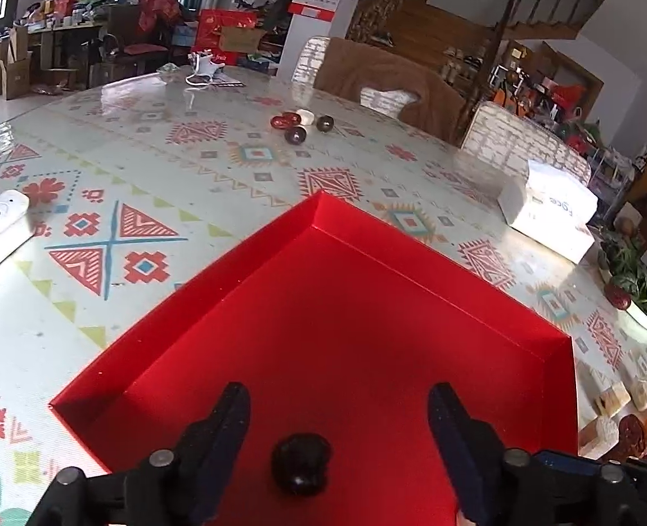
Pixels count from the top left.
Question: Not the pixel distance, the real one: how far is point [506, 237] from the red tray at [341, 267] in inches? Format: JSON
Answer: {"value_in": 10.5}

Question: Where in the image do you see a dark round fruit, and how far from the camera (in inches)? Format: JSON
Answer: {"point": [302, 463], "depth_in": 4.8}

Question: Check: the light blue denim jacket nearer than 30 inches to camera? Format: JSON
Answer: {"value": null}

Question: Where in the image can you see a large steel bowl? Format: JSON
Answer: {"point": null}

Question: Where in the image do you see a tissue box, and how far from the camera (in inches)? Format: JSON
Answer: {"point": [549, 211], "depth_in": 15.6}

